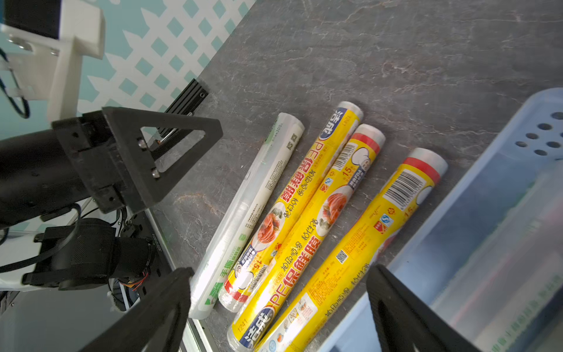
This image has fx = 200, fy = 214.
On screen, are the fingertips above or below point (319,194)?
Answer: The fingertips appear below point (319,194) in the photo.
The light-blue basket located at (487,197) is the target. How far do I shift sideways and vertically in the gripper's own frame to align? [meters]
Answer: Shift 0.227 m right and 0.032 m down.
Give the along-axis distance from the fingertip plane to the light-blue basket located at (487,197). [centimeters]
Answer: Close to 11.8 cm.
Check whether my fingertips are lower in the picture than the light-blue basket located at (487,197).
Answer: Yes.
